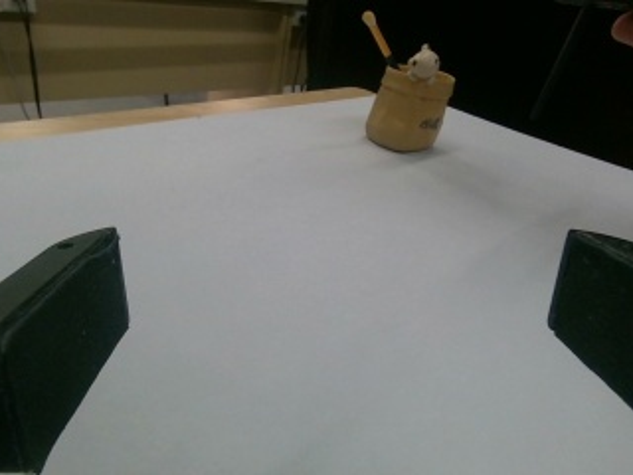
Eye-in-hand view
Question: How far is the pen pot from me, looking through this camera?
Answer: 43.9 cm.

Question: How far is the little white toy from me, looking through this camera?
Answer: 40.7 cm.

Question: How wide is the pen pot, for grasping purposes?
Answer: 7.4 cm.

